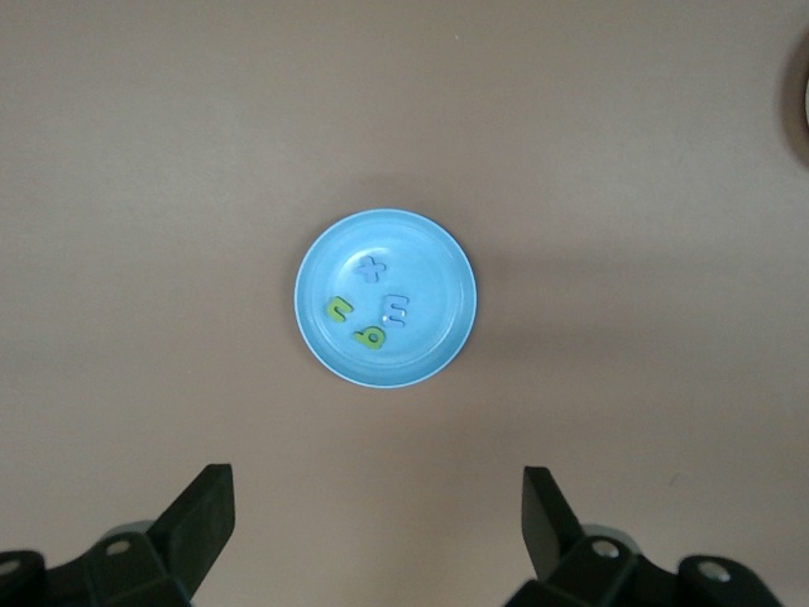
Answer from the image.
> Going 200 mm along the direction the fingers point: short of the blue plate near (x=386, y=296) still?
Yes.
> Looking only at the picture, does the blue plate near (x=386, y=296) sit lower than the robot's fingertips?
No.
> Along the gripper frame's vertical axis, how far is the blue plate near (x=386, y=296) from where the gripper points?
Up by 41 mm.
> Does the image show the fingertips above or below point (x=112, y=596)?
Above.
